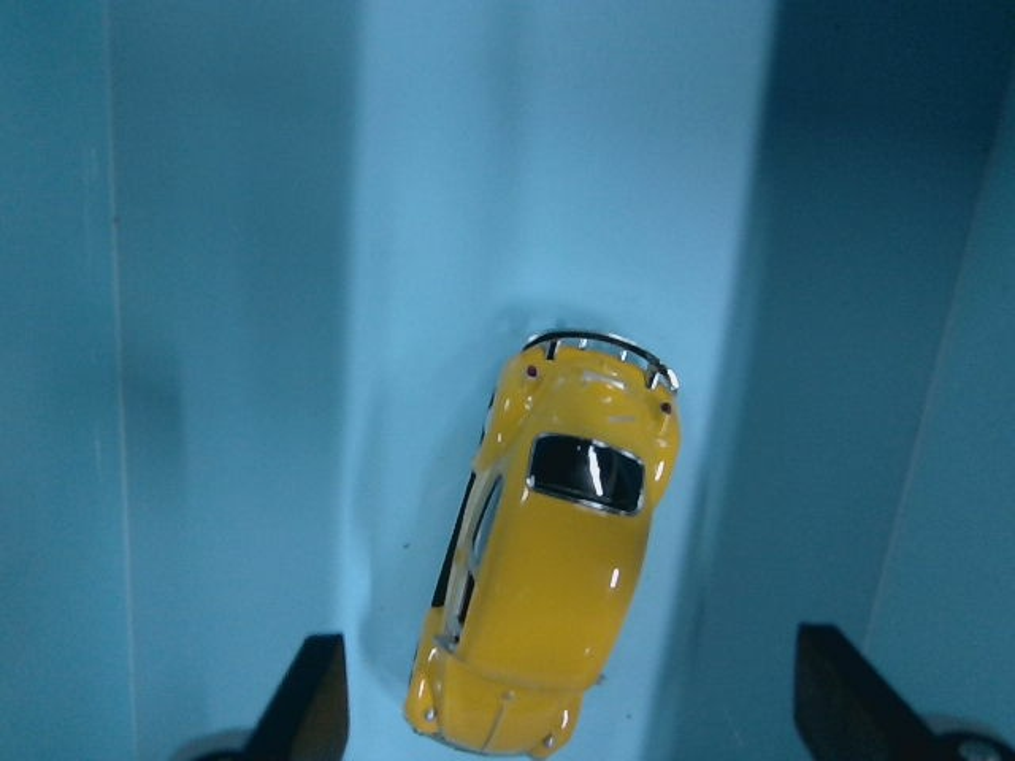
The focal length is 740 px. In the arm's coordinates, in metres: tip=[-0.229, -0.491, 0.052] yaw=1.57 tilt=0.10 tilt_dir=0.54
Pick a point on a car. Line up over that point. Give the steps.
Car: pixel (579, 444)
Going straight down, the gripper lands at: (558, 615)
Gap right in the image ≈ 0.006 m
Gap up in the image ≈ 0.039 m
Image right, in the arm's axes = (cos(yaw), sin(yaw)) = (cos(1.57), sin(1.57)) = (0.001, 1.000)
Image up, in the arm's axes = (-sin(yaw), cos(yaw)) = (-1.000, 0.001)
Move = gap right × image right + gap up × image up = 0.006 × (0.001, 1.000) + 0.039 × (-1.000, 0.001) = (-0.039, 0.006) m
Target = tip + move = (-0.229, -0.491) + (-0.039, 0.006) = (-0.268, -0.485) m
Distance to move = √((-0.039)² + 0.006²) = 0.039 m
Lined up before the move (within 0.02 m)? 0.039 ≥ 0.02, so no
